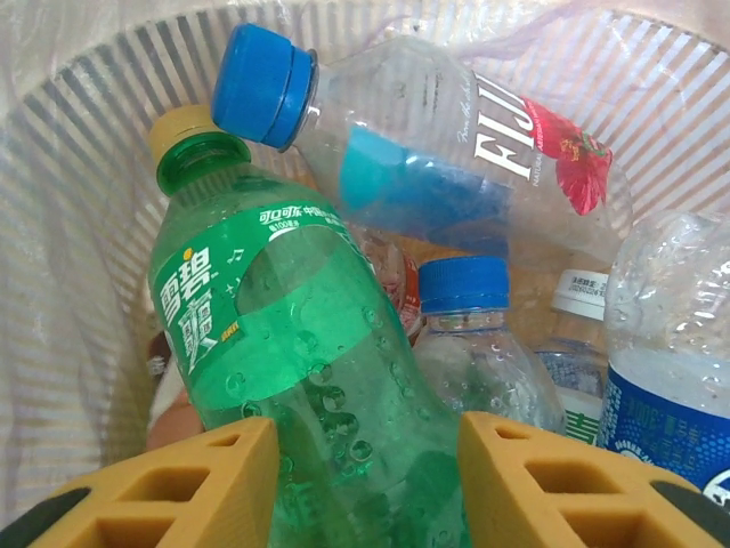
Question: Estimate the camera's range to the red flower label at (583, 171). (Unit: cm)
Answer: ~15.6 centimetres.

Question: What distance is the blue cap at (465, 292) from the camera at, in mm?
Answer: ~149 millimetres.

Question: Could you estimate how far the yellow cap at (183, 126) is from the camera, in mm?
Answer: ~138 millimetres.

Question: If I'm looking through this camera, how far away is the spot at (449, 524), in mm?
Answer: ~93 millimetres.

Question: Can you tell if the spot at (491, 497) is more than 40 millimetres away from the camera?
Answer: Yes.

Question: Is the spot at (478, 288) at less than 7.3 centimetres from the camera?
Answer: No.

